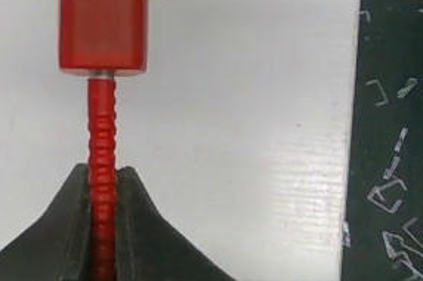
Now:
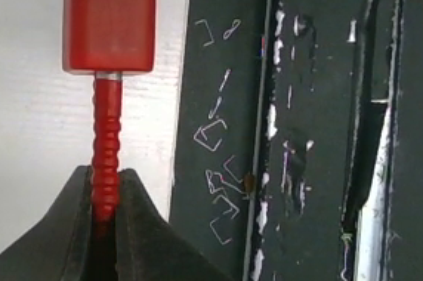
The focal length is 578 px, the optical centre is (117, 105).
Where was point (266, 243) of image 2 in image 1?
out of view
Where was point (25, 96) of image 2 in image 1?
[197, 153]
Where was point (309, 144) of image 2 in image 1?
out of view
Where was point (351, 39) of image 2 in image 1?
out of view
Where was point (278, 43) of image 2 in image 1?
out of view
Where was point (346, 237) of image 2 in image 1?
out of view
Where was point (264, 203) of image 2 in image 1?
out of view
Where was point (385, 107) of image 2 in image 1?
out of view
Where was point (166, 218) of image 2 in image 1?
[337, 277]
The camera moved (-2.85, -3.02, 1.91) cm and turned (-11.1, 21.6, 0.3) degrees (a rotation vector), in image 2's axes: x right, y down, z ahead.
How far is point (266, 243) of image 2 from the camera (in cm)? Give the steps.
Same point in image 1: out of view, so can't triangulate
Depth by eye ≈ 27.7 cm
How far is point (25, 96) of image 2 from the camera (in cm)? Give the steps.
Same point in image 1: (197, 153)
Lens distortion: small
Corrected for the turn = (197, 153) rotated by (11.1, -21.6, -0.3) degrees = (-25, 39)
Shift in y = 39 - 96 = -57 px
Pixels from centre = 39 - 105 = -66 px
Depth = (focal length · move down - pixels from centre · move ahead) / shift = (578 · (-3.02) - (-66) · 1.91) / (-57) = (-1745.56 - (-126.06)) / (-57) = -1619.5 / (-57) = 28.4 cm
